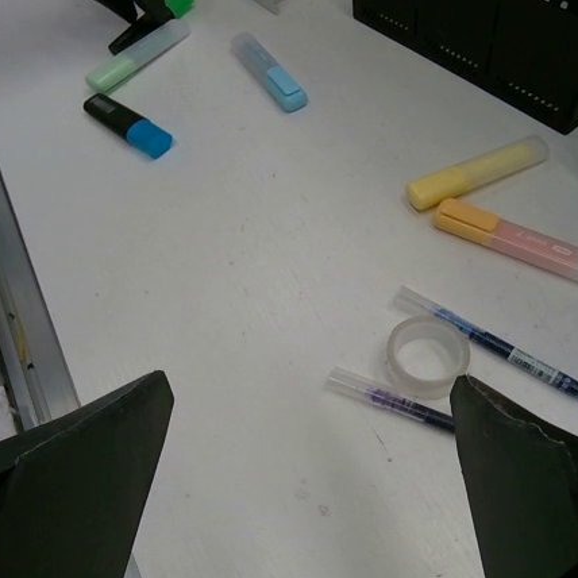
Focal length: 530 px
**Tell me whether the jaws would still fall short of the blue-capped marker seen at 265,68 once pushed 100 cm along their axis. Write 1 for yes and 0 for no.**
0

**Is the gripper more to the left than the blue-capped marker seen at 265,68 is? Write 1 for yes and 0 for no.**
0

